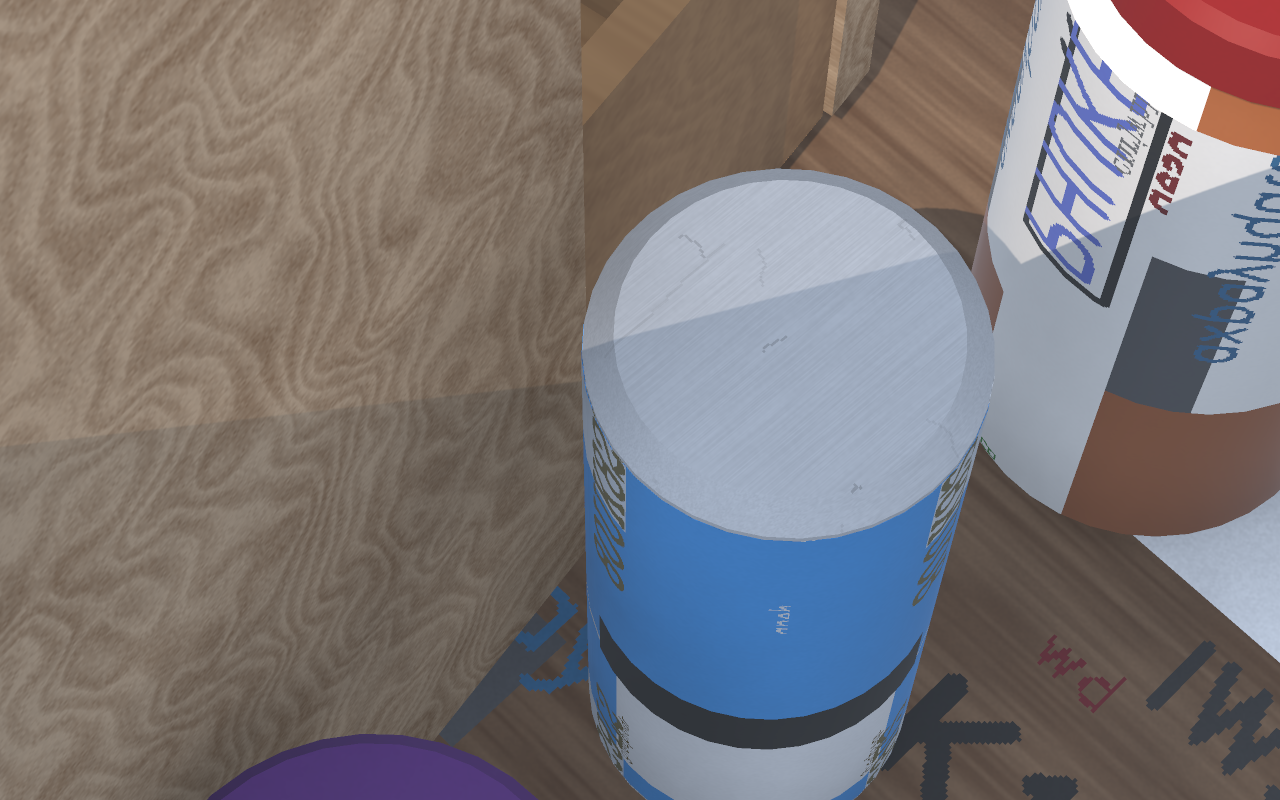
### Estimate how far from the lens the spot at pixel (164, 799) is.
382 mm

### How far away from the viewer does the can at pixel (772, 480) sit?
358 mm

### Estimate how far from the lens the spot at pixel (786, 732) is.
426 mm

